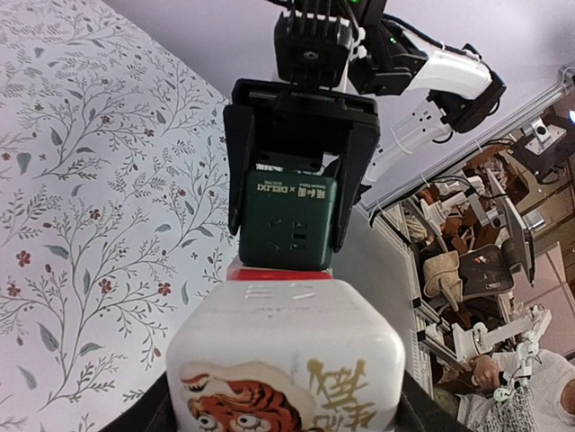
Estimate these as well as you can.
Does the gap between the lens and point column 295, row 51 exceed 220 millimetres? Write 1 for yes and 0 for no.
0
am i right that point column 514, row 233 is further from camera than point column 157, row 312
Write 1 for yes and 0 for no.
1
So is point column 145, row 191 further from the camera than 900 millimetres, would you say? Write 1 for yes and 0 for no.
0
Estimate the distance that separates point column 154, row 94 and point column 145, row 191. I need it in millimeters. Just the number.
218
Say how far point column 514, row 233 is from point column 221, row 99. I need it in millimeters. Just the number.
829
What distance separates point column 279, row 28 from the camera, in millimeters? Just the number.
119
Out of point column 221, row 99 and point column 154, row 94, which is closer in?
point column 154, row 94
